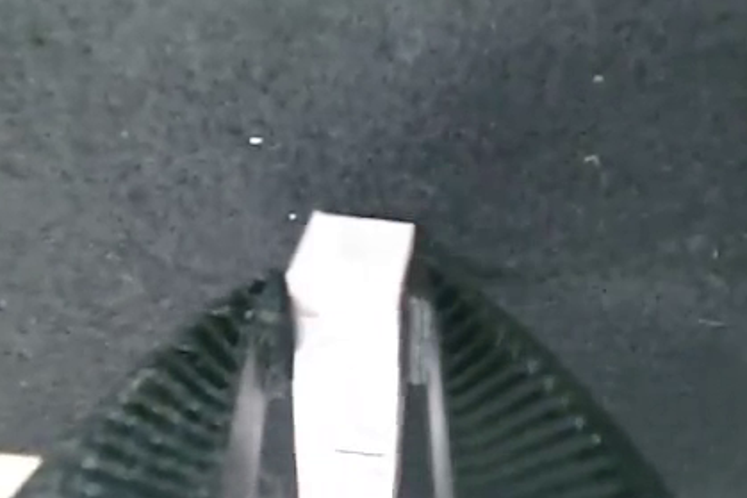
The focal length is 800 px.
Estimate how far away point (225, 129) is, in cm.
11.9
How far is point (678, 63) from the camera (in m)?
0.104
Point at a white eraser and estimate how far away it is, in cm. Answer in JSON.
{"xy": [348, 393], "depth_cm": 13.2}
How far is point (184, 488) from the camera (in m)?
0.088
